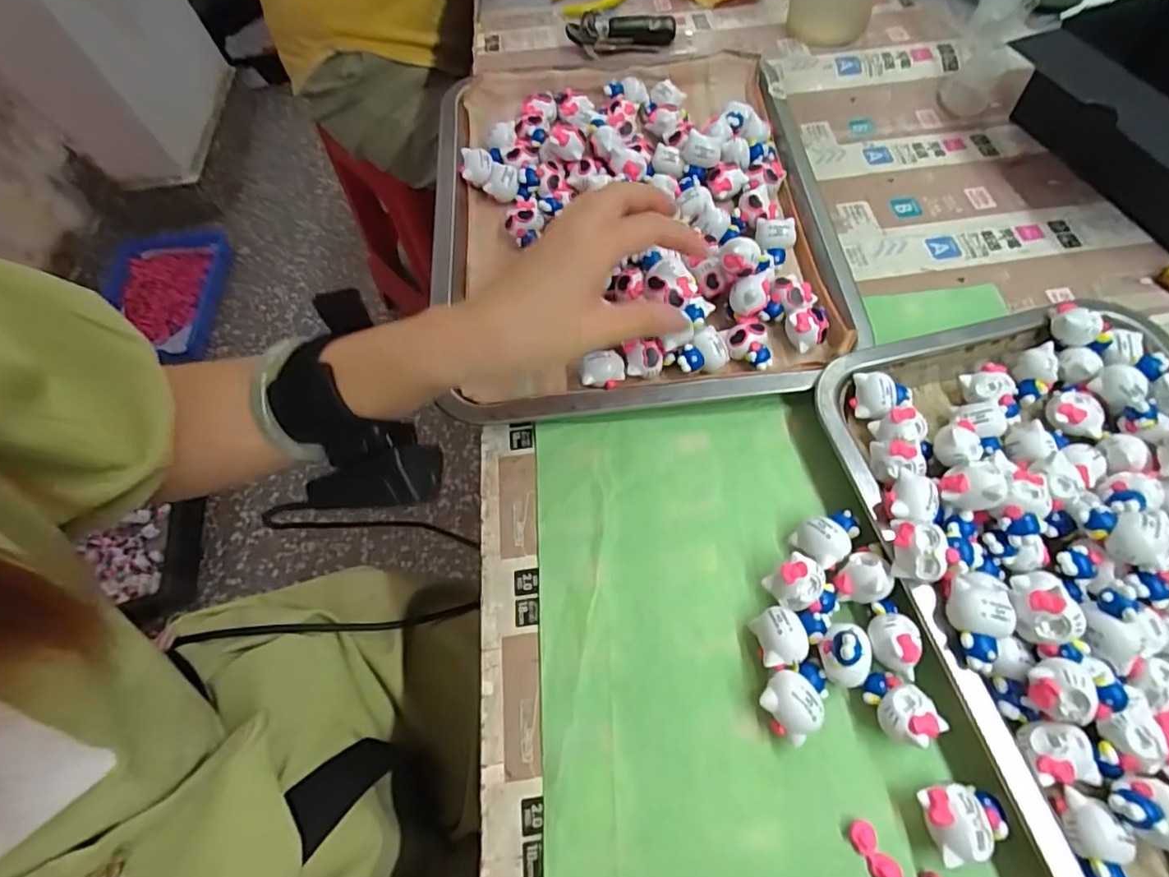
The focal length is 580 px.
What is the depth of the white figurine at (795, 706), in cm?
24.7
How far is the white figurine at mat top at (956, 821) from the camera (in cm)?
22.5
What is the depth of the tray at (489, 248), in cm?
38.9
